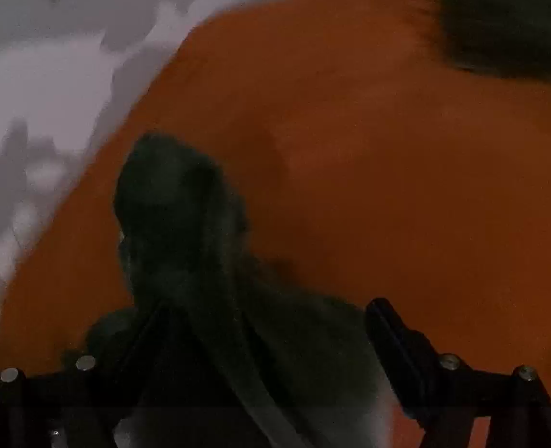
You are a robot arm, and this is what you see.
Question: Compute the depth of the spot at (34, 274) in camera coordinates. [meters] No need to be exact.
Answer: Estimated at 0.52 m.

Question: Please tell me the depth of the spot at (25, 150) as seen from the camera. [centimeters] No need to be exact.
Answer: About 53 cm from the camera.

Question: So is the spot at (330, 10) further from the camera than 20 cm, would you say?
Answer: Yep

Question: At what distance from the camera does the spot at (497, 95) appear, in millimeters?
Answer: Somewhere near 261 mm.

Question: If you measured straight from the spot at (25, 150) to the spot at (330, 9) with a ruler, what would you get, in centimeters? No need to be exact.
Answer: Roughly 82 cm in a straight line.

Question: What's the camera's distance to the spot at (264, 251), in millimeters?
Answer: It's 295 mm away.

